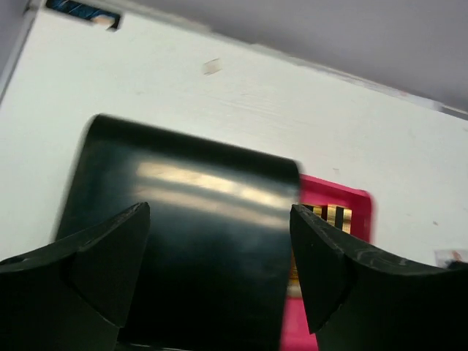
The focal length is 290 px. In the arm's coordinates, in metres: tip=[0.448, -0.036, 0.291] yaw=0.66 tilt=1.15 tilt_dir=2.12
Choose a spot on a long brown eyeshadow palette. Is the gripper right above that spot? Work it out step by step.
Long brown eyeshadow palette: at (337, 216)
Going straight down, the gripper lands at: (197, 225)
Offset right in the picture ≈ 0.152 m
Offset up in the picture ≈ 0.015 m
Picture right, in the arm's axes = (cos(yaw), sin(yaw)) = (cos(0.66), sin(0.66)) = (0.790, 0.613)
Picture up, in the arm's axes = (-sin(yaw), cos(yaw)) = (-0.613, 0.790)
Move = offset right · picture right + offset up · picture up = 0.152 · (0.790, 0.613) + 0.015 · (-0.613, 0.790) = (0.111, 0.105) m
Target = tip + move = (0.448, -0.036) + (0.111, 0.105) = (0.559, 0.069) m
Length of the move = √(0.111² + 0.105²) = 0.153 m
Lined up (within 0.02 m)? 0.153 ≥ 0.02, so no
